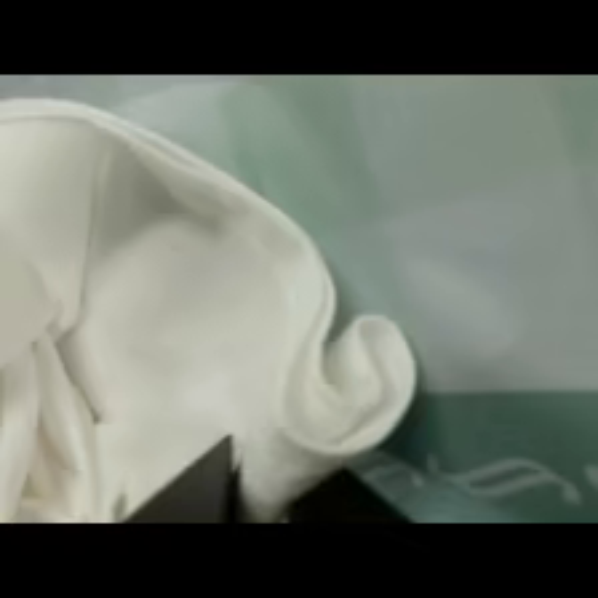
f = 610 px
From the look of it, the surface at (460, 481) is 12.6cm from the camera.
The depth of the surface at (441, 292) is 11.7cm.
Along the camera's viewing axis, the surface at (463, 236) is 11.2cm out.
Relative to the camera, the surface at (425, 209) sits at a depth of 11.6cm.
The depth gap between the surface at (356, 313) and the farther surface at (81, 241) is 3.1cm.
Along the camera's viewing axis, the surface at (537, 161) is 9.9cm out.
